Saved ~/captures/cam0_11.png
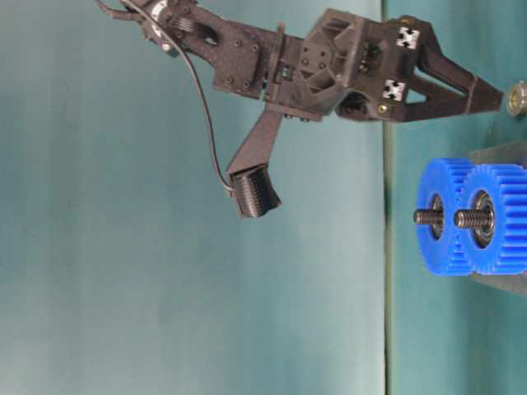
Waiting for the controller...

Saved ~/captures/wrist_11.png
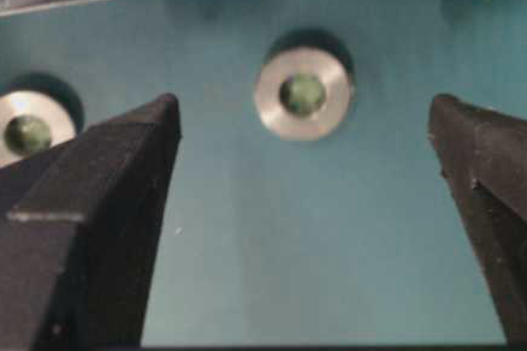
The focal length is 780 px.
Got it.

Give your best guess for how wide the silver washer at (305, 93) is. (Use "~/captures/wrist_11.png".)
My estimate is 2.5 cm.
